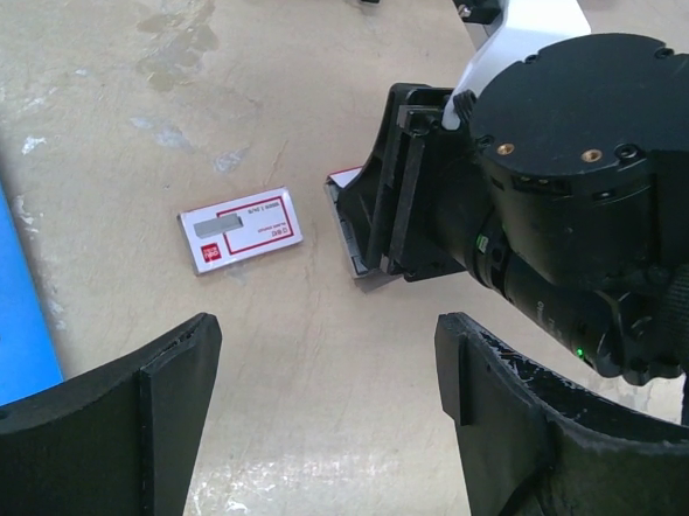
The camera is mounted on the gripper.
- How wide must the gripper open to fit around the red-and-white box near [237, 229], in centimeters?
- 3.7 cm
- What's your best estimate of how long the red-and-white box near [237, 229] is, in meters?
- 0.067 m
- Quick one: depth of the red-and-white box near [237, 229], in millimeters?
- 304 mm
